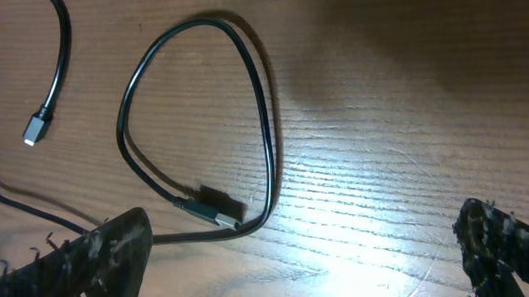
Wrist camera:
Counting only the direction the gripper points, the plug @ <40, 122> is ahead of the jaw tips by 11.6 cm.
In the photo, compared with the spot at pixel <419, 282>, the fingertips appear higher.
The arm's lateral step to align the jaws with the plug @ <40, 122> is 17.6 cm to the left.
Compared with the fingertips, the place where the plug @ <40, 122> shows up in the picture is higher.
